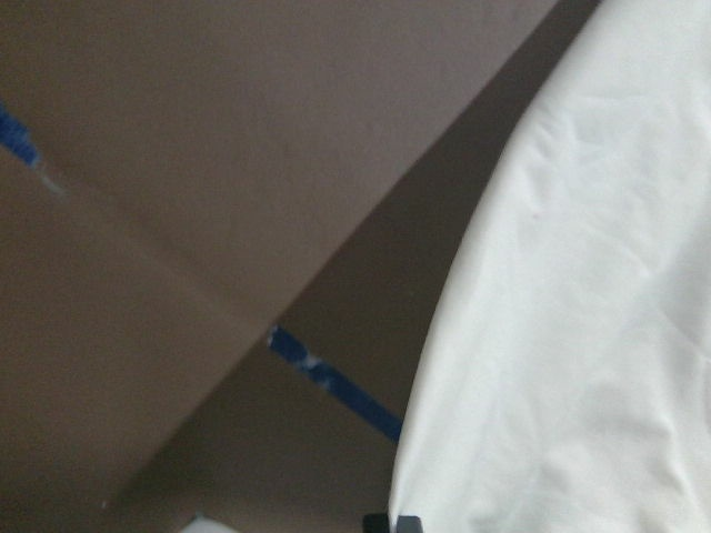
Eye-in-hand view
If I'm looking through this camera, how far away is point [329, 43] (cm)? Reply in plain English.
Looking through the camera, point [329, 43] is about 20.1 cm away.

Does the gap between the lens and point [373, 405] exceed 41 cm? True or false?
false

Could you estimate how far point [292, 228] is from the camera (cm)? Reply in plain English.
The distance between the lens and point [292, 228] is 21.0 cm.

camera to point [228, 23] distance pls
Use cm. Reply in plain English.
The distance between the lens and point [228, 23] is 19.2 cm.

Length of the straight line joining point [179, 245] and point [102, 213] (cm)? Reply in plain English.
As the crow flies, point [179, 245] to point [102, 213] is 3.0 cm.

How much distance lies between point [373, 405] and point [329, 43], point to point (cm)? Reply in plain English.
Point [373, 405] and point [329, 43] are 15.3 cm apart.

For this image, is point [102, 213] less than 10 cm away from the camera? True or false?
false

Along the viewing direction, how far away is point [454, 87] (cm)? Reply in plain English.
The estimated depth of point [454, 87] from the camera is 21.6 cm.

